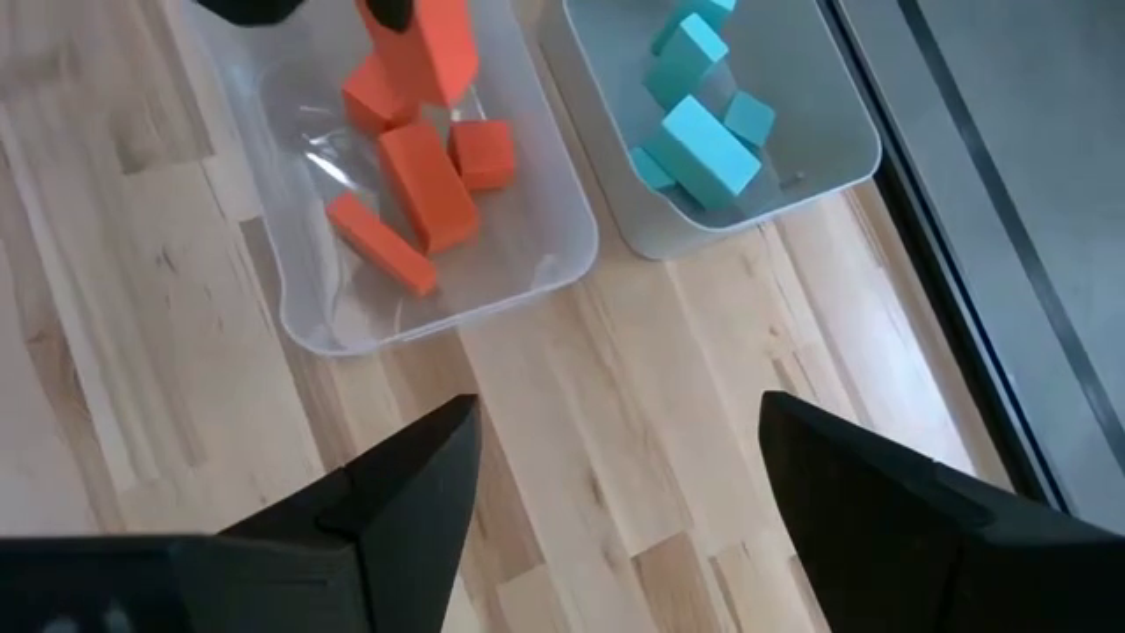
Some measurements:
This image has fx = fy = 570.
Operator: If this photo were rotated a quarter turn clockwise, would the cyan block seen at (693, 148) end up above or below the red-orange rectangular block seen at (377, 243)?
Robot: Below.
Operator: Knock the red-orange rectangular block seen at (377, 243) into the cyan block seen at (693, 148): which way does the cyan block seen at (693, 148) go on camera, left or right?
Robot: Right.
